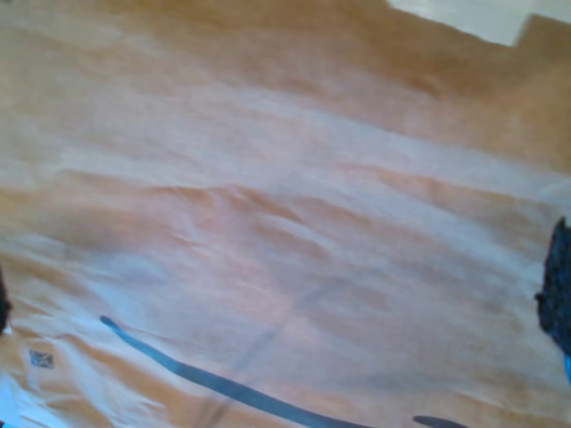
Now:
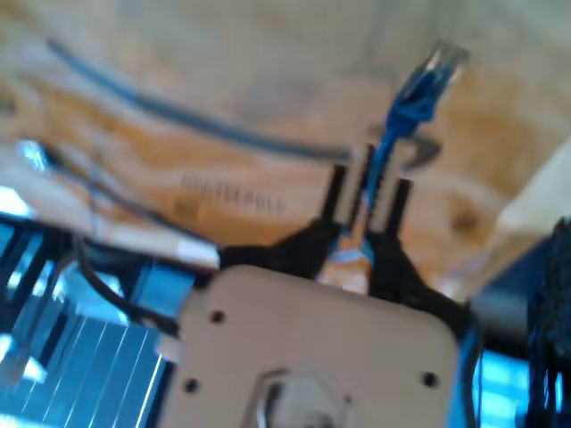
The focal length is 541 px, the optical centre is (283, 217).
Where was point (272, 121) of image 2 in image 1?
[317, 399]
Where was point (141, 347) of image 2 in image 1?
out of view
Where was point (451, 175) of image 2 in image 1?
out of view
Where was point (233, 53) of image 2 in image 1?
[285, 343]
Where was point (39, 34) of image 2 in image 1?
[93, 309]
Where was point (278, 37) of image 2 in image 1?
[334, 337]
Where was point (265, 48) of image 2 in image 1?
[319, 343]
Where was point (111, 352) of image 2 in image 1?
out of view
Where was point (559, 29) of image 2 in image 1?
out of view
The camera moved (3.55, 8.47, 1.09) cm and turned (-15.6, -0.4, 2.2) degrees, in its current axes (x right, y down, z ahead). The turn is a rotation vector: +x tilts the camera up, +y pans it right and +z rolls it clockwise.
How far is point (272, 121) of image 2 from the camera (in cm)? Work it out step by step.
In image 1: (317, 399)
Lens distortion: small
Corrected for the turn = (317, 399) rotated by (15.6, 0.4, -2.2) degrees = (323, 244)
Parallax in y = 244 - 121 = 123 px
Pixels from centre = 244 - 217 = 27 px
Depth = (focal length * move down - pixels from centre * move ahead) / parallax = (541 * 8.47 - 27 * 1.09) / 123 = (4582.27 - 29.43) / 123 = 4552.84 / 123 = 37.0 cm
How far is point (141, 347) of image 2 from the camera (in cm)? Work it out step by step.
In image 1: out of view, so can't triangulate
Depth ~ 203.5 cm
